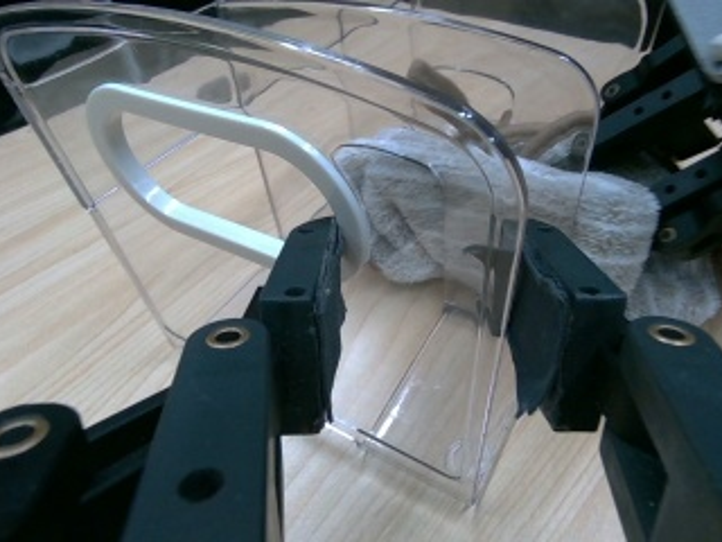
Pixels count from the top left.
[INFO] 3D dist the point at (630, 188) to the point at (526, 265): 10.0 centimetres.
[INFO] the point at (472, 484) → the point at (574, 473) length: 3.6 centimetres.
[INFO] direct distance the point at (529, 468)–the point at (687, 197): 11.0 centimetres.
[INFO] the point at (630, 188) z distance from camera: 16.7 centimetres.
